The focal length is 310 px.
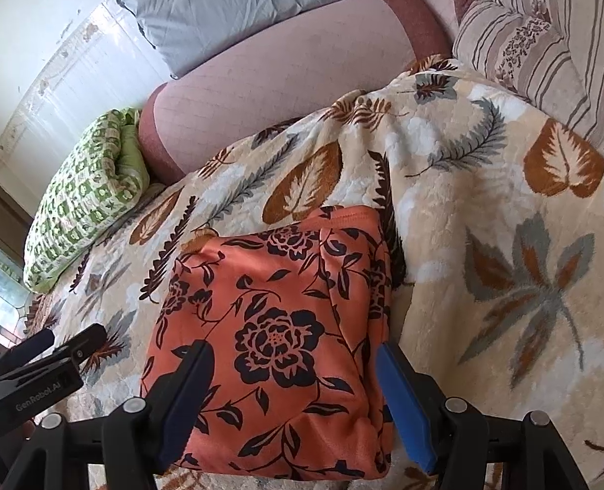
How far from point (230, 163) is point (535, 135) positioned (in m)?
0.546

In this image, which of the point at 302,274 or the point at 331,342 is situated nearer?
the point at 331,342

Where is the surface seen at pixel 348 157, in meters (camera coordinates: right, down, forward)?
(0.067, -0.127, 0.431)

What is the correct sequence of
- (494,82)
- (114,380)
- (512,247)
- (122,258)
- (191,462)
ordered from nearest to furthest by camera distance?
(191,462), (512,247), (114,380), (494,82), (122,258)

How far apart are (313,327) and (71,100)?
1167 millimetres

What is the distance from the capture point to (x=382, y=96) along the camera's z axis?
528mm

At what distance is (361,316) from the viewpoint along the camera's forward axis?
222 mm

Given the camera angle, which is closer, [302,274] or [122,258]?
[302,274]

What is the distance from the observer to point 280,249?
31.3 centimetres

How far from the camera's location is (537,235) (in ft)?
0.743

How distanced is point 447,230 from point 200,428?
9.62 inches

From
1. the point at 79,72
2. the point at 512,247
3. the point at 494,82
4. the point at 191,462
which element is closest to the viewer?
the point at 191,462

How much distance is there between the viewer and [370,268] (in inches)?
10.15

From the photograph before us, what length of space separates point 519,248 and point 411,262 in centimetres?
10.7

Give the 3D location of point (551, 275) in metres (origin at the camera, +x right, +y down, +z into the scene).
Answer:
(0.214, 0.022, 0.198)

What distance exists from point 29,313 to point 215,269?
0.828m

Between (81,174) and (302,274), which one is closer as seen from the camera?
(302,274)

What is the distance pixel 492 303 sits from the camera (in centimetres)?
21.3

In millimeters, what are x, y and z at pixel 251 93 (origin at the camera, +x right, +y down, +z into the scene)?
(-109, -338, 616)

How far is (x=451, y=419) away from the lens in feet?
0.226

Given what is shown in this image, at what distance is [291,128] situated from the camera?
1.945 ft

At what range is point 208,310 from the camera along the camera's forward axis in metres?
0.289

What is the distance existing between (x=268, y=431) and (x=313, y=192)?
0.321 m
